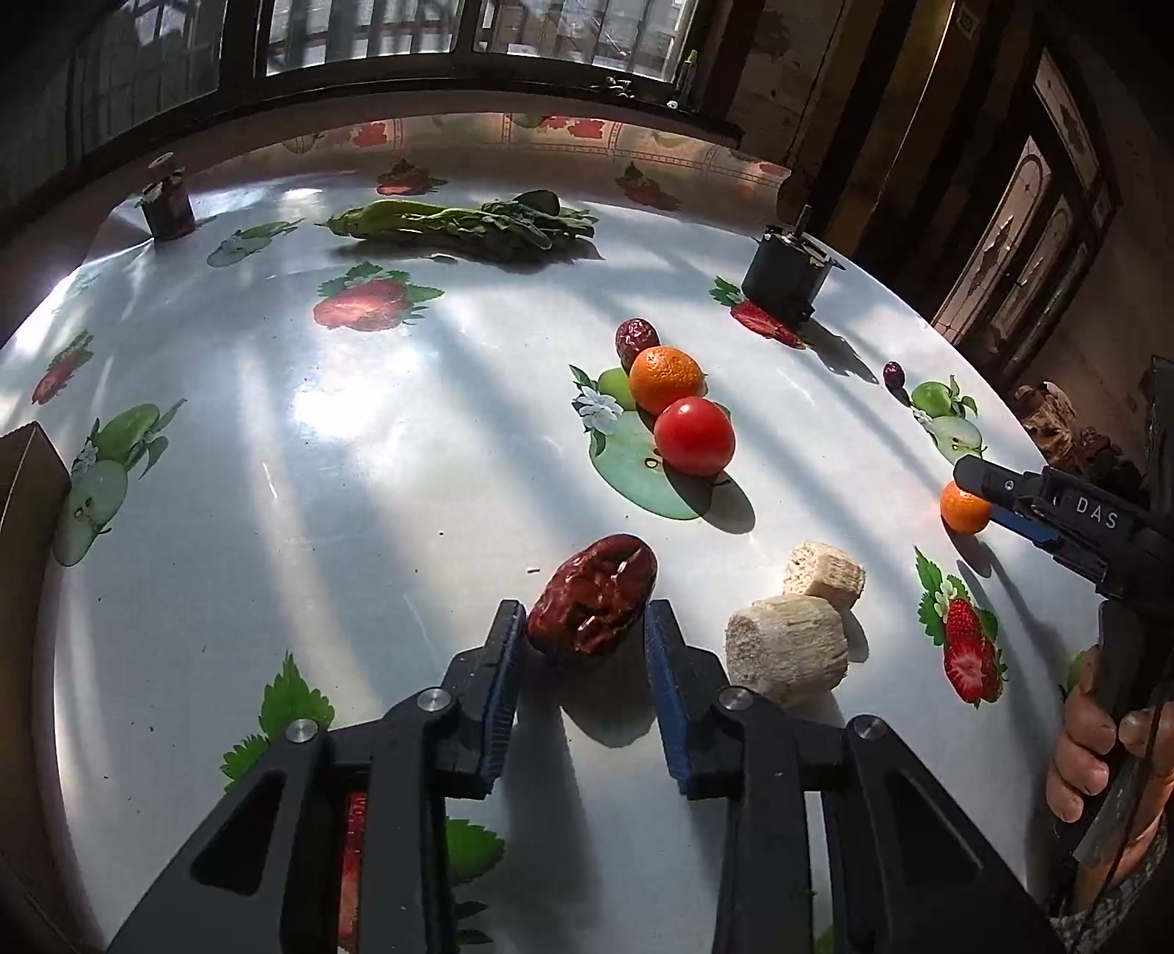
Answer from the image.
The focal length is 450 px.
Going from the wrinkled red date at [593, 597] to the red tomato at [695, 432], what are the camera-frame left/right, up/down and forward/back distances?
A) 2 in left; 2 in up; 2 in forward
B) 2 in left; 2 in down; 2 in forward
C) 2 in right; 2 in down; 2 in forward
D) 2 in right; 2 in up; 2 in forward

D) 2 in right; 2 in up; 2 in forward

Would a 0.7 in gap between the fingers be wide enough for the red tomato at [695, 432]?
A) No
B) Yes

A) No

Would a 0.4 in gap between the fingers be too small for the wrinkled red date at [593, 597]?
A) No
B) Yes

B) Yes

